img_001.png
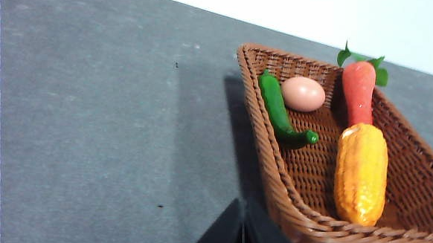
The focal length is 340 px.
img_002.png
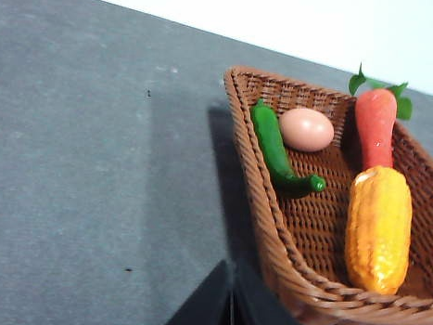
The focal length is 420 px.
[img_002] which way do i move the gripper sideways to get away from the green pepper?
left

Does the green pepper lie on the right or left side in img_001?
right

